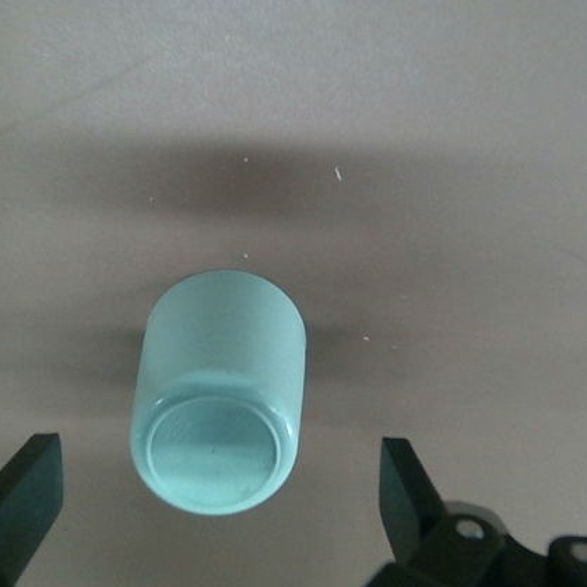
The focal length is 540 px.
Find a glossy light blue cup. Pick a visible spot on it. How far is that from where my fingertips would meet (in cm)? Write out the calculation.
Where the fingertips would meet: pixel (226, 450), depth: about 16.4 cm
Glossy light blue cup: pixel (217, 418), depth: about 17.5 cm
Ahead = object depth - fingertip depth = 17.5 - 16.4 = 1.1 cm
Right of the fingertips: about -0.4 cm
Down from the fingertips: about -0.6 cm
Total distance = sqrt(ahead^2 + right^2 + down^2) = sqrt(1.1^2 + (-0.4)^2 + (-0.6)^2) = 1.3 cm
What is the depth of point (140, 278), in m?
0.249
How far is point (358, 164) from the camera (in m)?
0.235
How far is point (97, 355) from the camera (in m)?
0.259
